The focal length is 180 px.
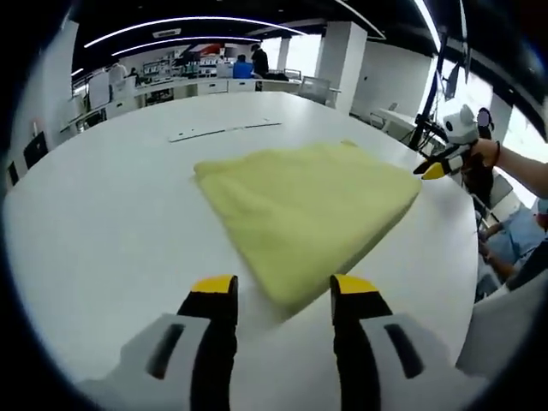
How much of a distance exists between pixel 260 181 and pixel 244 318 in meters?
0.17

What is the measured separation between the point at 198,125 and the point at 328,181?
35.7 centimetres

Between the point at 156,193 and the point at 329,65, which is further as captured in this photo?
the point at 329,65

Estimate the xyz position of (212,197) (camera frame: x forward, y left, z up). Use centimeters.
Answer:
(21.1, 8.5, 0.6)

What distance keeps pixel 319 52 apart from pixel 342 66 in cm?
127.4

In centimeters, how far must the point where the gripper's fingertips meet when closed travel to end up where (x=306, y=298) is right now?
3.8

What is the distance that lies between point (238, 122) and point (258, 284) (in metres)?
0.42

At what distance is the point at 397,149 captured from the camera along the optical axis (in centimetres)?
50.6

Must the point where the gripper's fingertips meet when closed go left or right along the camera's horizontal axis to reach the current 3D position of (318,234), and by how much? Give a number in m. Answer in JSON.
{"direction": "right", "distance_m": 0.040}

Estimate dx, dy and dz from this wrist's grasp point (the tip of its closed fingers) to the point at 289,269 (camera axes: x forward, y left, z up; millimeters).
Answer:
(27, -9, -8)

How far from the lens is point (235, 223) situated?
7.23 inches

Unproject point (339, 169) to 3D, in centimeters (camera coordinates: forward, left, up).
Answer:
(29.7, -9.8, 5.5)

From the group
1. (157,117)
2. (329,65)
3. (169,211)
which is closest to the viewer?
(169,211)

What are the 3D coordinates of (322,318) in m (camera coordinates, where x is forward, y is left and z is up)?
(0.122, -0.033, -0.094)

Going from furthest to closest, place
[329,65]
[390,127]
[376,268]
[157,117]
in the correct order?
[329,65], [390,127], [157,117], [376,268]

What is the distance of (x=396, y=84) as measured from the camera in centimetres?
316.5

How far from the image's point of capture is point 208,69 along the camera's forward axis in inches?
162.94

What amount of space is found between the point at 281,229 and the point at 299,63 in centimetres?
599.5

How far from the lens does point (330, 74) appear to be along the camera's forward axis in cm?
350.1

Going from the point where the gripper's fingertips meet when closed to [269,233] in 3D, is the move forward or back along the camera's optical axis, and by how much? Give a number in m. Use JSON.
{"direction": "forward", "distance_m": 0.052}

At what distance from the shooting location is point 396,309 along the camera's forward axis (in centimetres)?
12.6

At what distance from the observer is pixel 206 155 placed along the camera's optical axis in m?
0.29

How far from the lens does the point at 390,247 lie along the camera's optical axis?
0.18m

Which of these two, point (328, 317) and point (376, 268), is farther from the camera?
point (376, 268)

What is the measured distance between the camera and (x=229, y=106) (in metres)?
0.57

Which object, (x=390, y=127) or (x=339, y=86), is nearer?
(x=390, y=127)

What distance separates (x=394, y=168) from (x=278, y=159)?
276 mm
